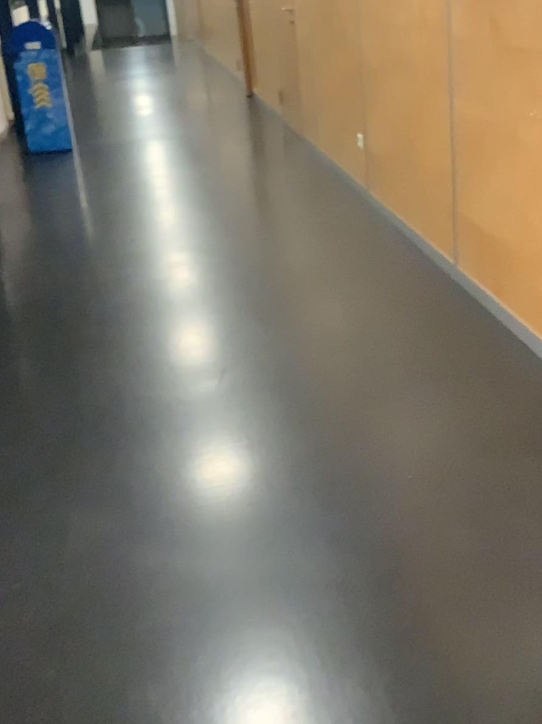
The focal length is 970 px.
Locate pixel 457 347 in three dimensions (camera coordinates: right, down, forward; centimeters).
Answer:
(70, -5, 361)

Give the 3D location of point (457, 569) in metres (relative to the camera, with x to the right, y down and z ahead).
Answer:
(0.45, 0.49, 2.34)

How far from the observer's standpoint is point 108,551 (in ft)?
8.45

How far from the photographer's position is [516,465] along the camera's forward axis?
9.06 ft

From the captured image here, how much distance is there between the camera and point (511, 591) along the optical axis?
224cm

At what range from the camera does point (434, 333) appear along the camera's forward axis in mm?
3751

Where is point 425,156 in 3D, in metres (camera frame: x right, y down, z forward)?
(0.70, -0.93, 4.31)

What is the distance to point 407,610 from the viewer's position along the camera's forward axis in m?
2.23

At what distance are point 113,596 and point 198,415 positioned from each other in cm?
97

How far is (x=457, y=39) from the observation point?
3.66 m

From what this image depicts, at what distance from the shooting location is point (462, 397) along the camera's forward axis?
10.5ft

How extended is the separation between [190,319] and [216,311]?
5.3 inches

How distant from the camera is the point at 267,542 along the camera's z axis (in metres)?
2.54

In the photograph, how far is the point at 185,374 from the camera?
3611 mm
